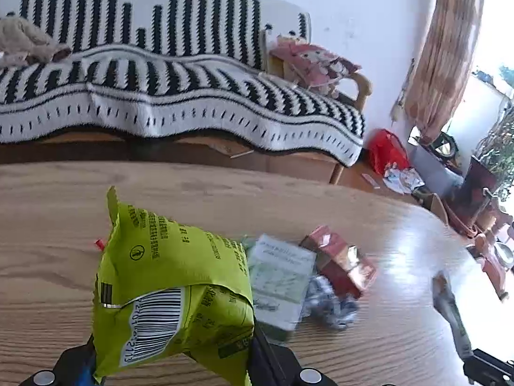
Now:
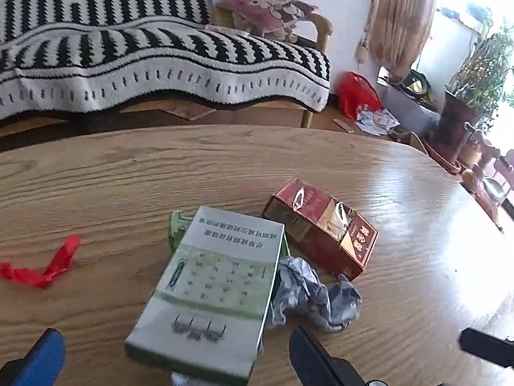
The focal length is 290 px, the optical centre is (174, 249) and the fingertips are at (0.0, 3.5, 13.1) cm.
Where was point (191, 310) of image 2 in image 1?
[257, 294]
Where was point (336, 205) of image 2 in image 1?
[350, 248]
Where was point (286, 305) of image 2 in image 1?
[311, 304]
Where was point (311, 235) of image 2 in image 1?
[330, 265]
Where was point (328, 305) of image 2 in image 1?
[338, 310]
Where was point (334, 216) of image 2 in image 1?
[347, 255]
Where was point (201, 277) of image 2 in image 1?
[263, 277]
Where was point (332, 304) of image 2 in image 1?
[341, 311]
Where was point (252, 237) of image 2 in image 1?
[295, 258]
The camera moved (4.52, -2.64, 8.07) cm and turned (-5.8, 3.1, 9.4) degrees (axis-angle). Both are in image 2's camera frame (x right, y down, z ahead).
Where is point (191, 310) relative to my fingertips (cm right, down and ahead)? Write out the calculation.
In image 1: (257, 294)
Lens distortion: small
Corrected for the turn = (257, 294) rotated by (5.8, -3.1, -9.4) degrees = (243, 251)
Parallax in y = 251 − 310 = -59 px
Pixels from centre = 251 − 249 = 2 px
Depth = (focal length × move down − pixels from centre × move ahead) ÷ parallax = (290 × (-2.64) − 2 × 8.07) ÷ (-59) = (-765.6 − 16.14) ÷ (-59) = -781.74 ÷ (-59) = 13.2 cm
Right of the camera = (x − centre x) × depth ÷ focal length = (191 − 174) × 13.2 ÷ 290 = 0.8 cm
Down from the camera = (y − centre y) × depth ÷ focal length = (310 − 249) × 13.2 ÷ 290 = 2.8 cm
Offset = (right, down, depth) − fingertips = (0.8, 2.8, 13.2) − (0.0, 3.5, 13.1) = (0.8, -0.7, 0.1) cm
Between the fingers? yes
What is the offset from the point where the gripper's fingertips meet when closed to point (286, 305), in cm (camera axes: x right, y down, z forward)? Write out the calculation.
In image 1: (311, 304)
Lens distortion: noticeable, but triangulation still works here
Corrected for the turn = (311, 304) rotated by (5.8, -3.1, -9.4) degrees = (296, 252)
Parallax in y = 252 − 305 = -53 px
Pixels from centre = 252 − 249 = 3 px
Depth = (focal length × move down − pixels from centre × move ahead) ÷ parallax = (290 × (-2.64) − 3 × 8.07) ÷ (-53) = (-765.6 − 24.21) ÷ (-53) = -789.81 ÷ (-53) = 14.9 cm
Right of the camera ≈ 6.2 cm
Down from the camera ≈ 3.1 cm
Offset = (right, down, depth) − fingertips = (6.2, 3.1, 14.9) − (0.0, 3.5, 13.1) = (6.2, -0.4, 1.8) cm
Between the fingers? no
